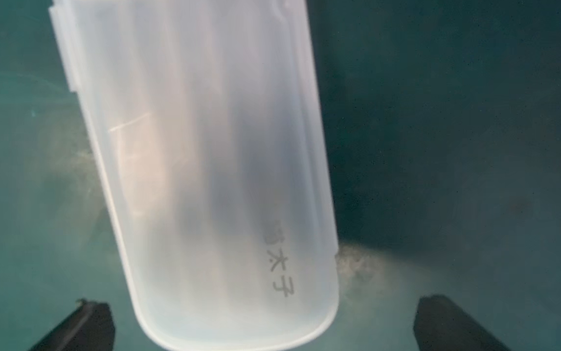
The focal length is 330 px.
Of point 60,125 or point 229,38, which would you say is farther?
point 60,125

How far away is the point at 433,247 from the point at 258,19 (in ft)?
0.332

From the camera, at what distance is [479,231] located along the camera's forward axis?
131 mm

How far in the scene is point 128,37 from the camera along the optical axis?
0.316 feet

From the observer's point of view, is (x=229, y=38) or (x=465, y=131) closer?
(x=229, y=38)

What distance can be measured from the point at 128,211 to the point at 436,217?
0.368 ft

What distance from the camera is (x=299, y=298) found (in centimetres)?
12.2

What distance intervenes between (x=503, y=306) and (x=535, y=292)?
1.3 cm

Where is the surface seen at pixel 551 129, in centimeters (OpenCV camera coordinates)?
(9.4, -1.6, 12.1)

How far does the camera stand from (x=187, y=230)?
0.369 ft

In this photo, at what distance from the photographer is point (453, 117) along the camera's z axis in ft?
0.393

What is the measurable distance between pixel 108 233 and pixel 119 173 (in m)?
0.035

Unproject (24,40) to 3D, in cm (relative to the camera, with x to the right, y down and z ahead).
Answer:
(-9.4, -4.6, 11.1)

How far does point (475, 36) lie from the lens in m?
0.113

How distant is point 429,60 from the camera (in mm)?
115

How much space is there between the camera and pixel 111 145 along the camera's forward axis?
10.6cm

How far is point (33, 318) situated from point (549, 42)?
223mm

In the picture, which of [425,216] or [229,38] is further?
[425,216]

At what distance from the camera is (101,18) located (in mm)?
95

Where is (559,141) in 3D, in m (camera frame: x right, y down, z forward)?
(0.097, -0.012, 0.122)

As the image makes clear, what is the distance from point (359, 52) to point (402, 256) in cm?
7.4
